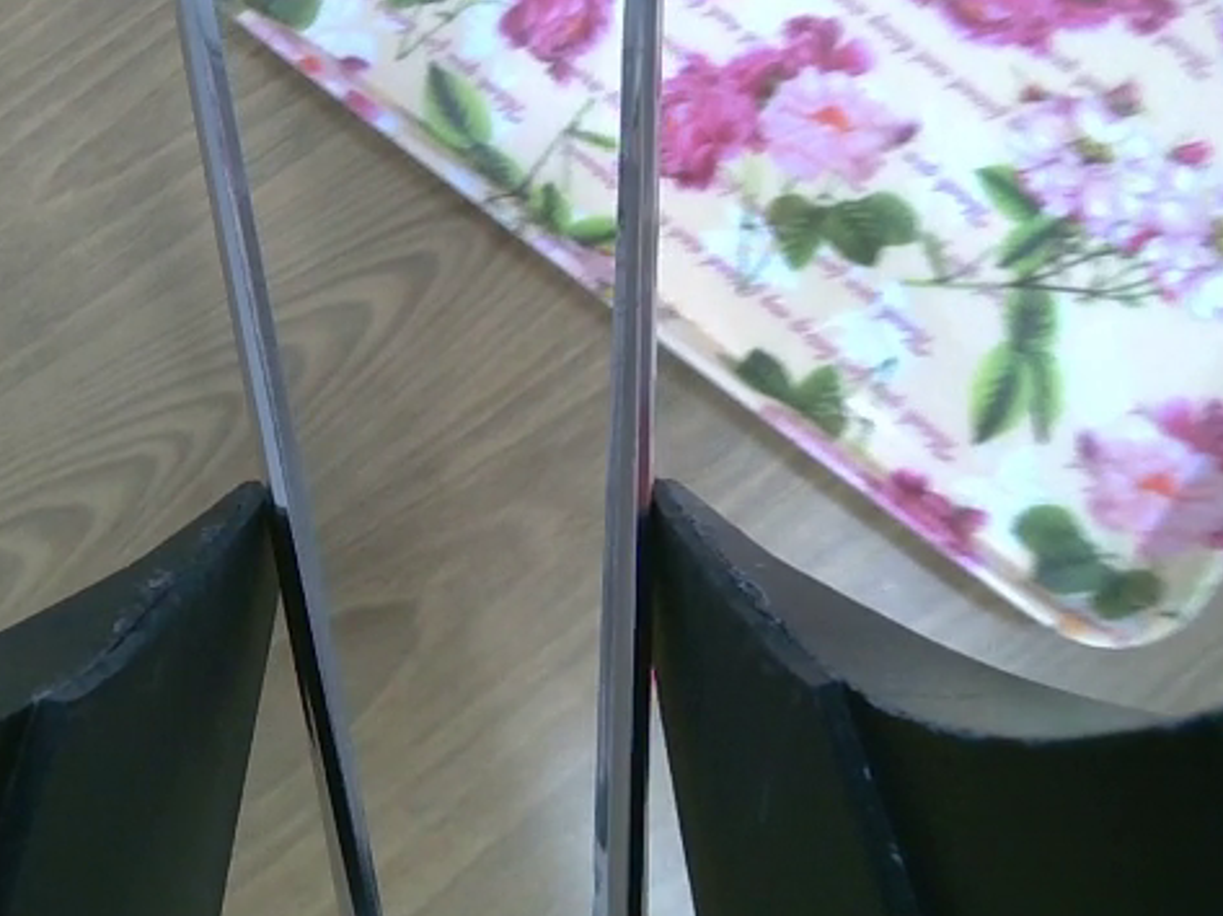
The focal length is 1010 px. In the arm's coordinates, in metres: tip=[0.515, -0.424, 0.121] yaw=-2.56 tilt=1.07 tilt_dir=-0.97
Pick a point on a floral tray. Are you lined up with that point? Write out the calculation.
Floral tray: at (978, 151)
Spot straight below the gripper: (477, 535)
Offset right in the image ≈ 0.128 m
Offset up in the image ≈ 0.094 m
Image right, in the arm's axes = (cos(yaw), sin(yaw)) = (cos(-2.56), sin(-2.56)) = (-0.836, -0.549)
Image up, in the arm's axes = (-sin(yaw), cos(yaw)) = (0.549, -0.836)
Move = offset right · image right + offset up · image up = 0.128 · (-0.836, -0.549) + 0.094 · (0.549, -0.836) = (-0.055, -0.149) m
New position = tip + move = (0.515, -0.424) + (-0.055, -0.149) = (0.460, -0.573) m
Distance to move = √((-0.055)² + (-0.149)²) = 0.159 m
Lined up (within 0.02 m)? 0.159 ≥ 0.02, so no
